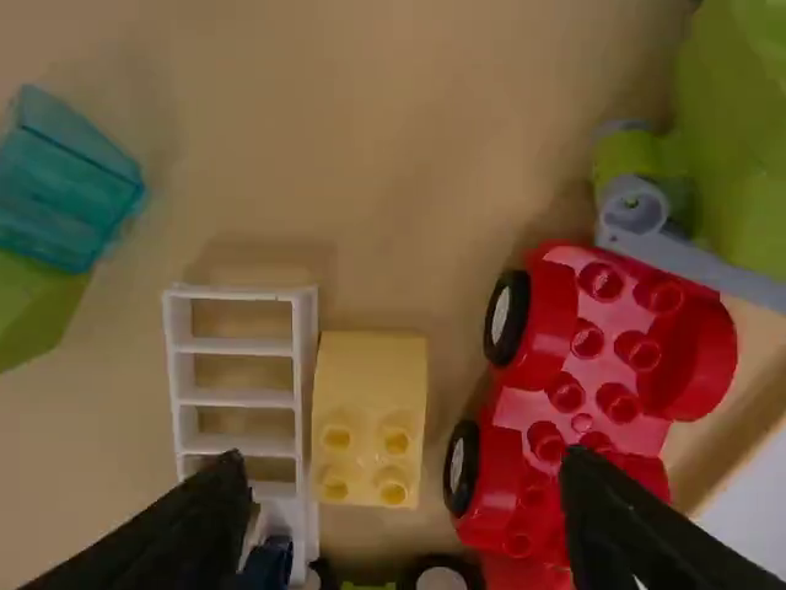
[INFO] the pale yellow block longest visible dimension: 2 inches
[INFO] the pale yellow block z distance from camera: 5 inches
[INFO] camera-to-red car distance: 5 inches
